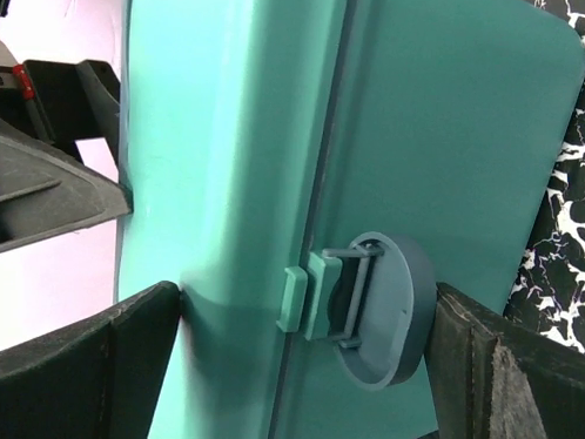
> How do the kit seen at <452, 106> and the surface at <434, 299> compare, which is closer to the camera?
The surface at <434, 299>.
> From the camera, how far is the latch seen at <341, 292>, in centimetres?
Roughly 13.8 centimetres from the viewpoint.
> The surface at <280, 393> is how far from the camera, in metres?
0.154 metres from the camera.
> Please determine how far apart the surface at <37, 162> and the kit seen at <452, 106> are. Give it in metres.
It's about 0.183 metres.
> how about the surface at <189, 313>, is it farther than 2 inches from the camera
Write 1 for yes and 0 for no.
1
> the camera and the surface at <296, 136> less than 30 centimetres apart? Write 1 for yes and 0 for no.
1
